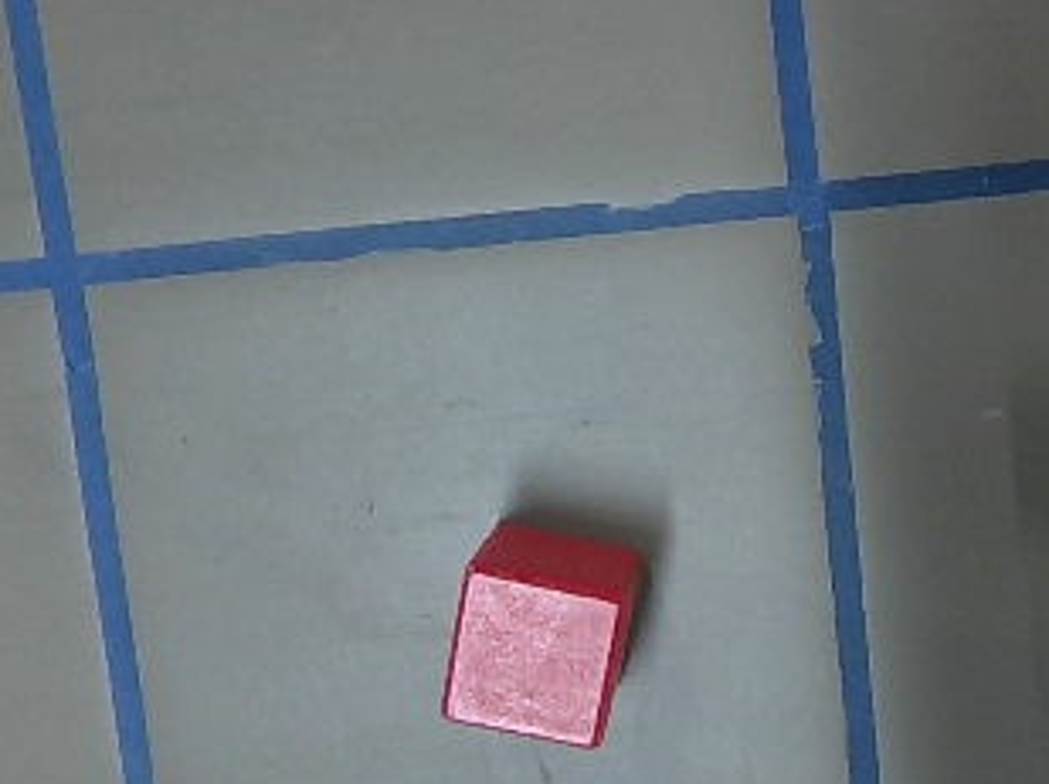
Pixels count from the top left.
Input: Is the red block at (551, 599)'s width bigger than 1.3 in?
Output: Yes
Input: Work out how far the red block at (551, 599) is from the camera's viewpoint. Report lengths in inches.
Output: 18.1 in
